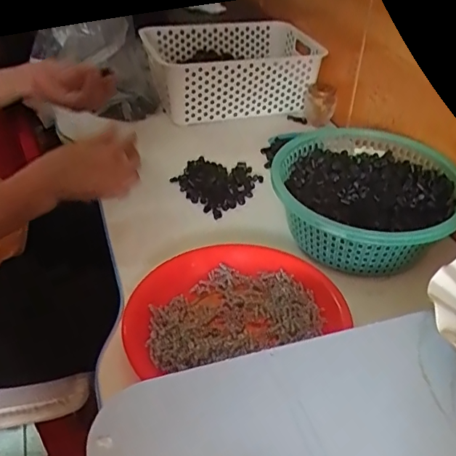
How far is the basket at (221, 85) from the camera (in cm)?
91.0
